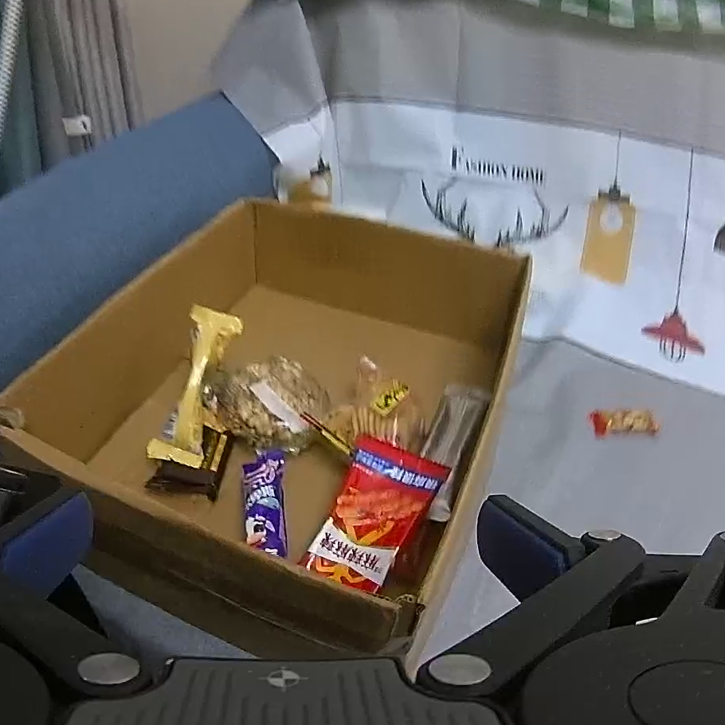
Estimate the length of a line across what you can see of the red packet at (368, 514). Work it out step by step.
Physical size ≈ 5.3 cm
Edges: (336, 500), (413, 534)
Size in the image = √((413 − 336)² + (534 − 500)²) = 84 px
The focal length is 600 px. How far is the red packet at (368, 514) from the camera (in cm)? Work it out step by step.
Distance = focal length × physical size / size in the image = 600 × 5.3 / 84 = 37.9 cm
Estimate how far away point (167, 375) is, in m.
0.510
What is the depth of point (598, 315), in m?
0.584
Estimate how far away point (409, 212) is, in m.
0.736
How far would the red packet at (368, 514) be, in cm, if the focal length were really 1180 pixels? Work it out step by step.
Distance = focal length × physical size / size in the image = 1180 × 5.3 / 84 = 74.5 cm
